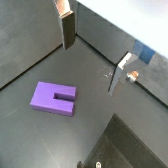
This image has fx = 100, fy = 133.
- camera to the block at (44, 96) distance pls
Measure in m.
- 0.247 m
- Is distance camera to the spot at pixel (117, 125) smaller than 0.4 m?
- Yes
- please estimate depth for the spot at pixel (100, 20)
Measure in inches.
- 13.4 in
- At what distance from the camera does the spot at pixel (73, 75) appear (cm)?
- 30.4 cm
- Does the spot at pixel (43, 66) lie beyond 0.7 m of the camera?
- No
